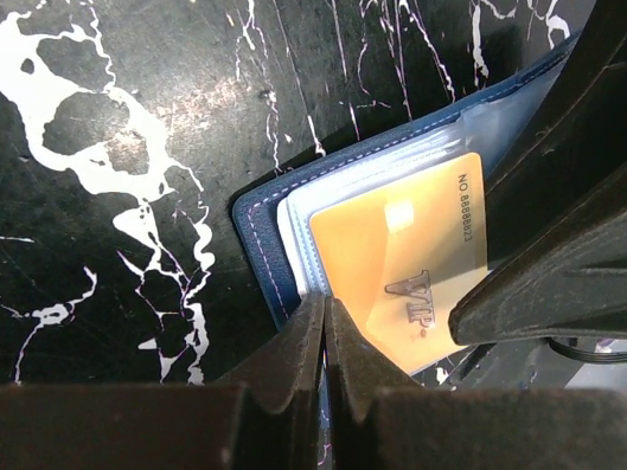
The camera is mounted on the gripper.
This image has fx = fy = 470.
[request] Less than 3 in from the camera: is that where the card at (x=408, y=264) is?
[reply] No
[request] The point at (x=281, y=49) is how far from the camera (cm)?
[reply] The point at (x=281, y=49) sits about 11.9 cm away.
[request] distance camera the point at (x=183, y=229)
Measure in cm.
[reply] It's 11.8 cm away.
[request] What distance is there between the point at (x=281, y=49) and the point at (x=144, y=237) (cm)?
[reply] Looks like 5.8 cm.
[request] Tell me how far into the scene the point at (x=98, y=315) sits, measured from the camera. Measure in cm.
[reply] It's about 11.2 cm away.
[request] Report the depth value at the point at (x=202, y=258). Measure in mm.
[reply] I'd say 124 mm.
